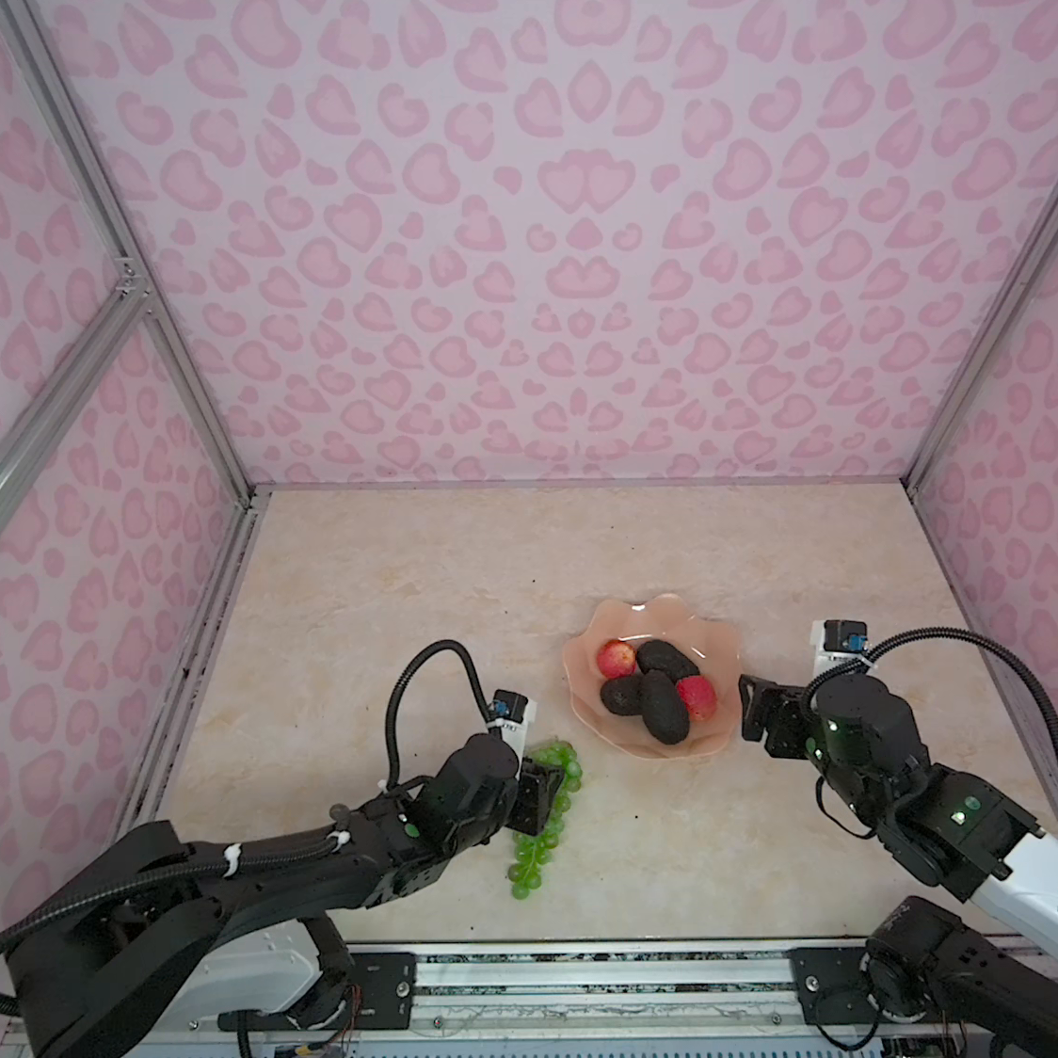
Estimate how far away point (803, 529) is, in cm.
118.0
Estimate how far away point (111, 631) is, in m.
0.928
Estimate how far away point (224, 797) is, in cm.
89.3
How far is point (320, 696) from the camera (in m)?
0.988
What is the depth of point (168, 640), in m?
1.061
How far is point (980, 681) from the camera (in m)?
0.995
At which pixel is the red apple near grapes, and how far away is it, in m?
(616, 657), 0.946 m
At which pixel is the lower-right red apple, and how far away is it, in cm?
(700, 698), 90.0 cm
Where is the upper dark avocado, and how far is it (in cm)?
(621, 695), 91.6 cm
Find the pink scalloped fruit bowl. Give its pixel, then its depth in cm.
(715, 647), 100.6 cm
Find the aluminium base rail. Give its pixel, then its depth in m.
(758, 990), 0.758 m
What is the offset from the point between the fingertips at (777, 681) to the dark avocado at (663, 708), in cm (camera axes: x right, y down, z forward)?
-11.2, 5.1, 9.4
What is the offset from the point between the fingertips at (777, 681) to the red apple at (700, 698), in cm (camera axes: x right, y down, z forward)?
-6.0, 4.4, 11.6
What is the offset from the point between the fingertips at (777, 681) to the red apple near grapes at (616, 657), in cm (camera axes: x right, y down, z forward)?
-16.3, -0.1, 16.2
